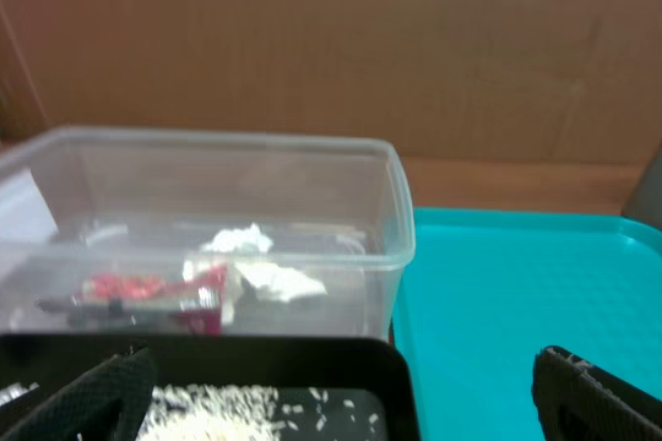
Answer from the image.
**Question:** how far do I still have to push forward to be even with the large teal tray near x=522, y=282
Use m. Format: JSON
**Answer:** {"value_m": 0.234}

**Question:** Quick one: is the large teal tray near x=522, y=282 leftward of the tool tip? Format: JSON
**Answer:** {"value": false}

